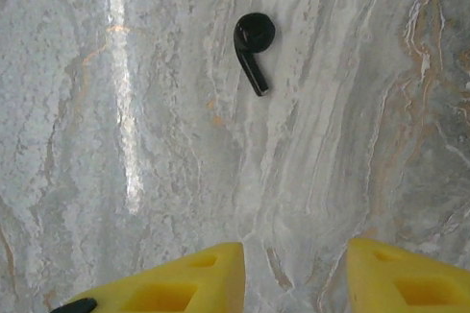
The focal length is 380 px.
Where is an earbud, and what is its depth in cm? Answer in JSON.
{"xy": [255, 29], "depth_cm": 14.7}
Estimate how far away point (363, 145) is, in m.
0.164
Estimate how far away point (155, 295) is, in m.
0.071
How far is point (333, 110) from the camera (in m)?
0.161
